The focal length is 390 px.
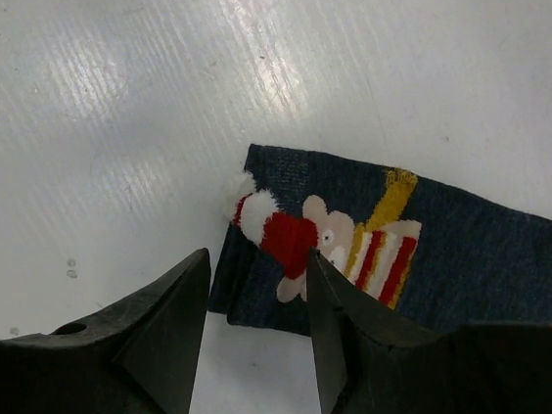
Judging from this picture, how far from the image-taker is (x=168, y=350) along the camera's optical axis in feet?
0.304

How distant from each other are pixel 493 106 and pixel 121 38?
0.167 m

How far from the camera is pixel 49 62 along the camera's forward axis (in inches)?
6.31

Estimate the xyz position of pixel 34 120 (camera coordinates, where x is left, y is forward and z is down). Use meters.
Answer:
(0.104, 0.163, -0.037)

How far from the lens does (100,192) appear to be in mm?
168

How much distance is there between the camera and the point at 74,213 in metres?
0.169

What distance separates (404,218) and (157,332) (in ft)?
0.389

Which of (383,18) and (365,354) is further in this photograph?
(383,18)

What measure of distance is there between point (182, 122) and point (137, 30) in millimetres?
42

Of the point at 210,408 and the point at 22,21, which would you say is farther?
the point at 210,408

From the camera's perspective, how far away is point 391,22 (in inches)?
6.64

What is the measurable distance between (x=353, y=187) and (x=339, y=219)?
0.015 metres

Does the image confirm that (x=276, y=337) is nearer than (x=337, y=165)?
No

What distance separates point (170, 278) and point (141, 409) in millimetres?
43

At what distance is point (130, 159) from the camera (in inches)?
6.60

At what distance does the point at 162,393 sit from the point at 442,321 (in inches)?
5.14

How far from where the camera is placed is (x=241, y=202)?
0.158 m

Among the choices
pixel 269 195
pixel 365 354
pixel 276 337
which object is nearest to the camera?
pixel 365 354

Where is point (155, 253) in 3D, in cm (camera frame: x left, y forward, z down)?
(5.5, 17.4, 2.1)

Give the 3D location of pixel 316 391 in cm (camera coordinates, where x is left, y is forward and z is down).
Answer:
(-2.0, 18.8, 9.1)

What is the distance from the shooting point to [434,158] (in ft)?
0.582

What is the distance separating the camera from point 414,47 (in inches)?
6.72

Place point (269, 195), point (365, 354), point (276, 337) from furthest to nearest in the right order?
point (276, 337), point (269, 195), point (365, 354)
